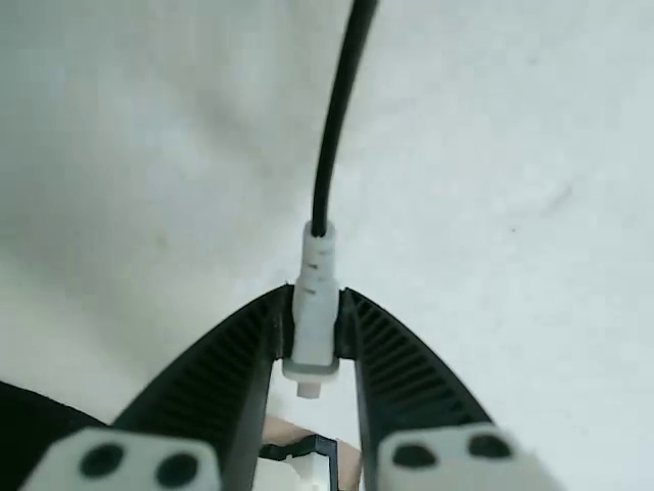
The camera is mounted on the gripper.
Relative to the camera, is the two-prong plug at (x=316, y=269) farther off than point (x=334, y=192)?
No
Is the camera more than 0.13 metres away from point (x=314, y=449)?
Yes
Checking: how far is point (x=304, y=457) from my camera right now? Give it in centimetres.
It's 23.2 centimetres away.
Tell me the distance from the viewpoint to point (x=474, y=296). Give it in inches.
6.6 inches, roughly.
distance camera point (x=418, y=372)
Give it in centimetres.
Maybe 9.7 centimetres.
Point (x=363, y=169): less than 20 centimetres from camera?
Yes
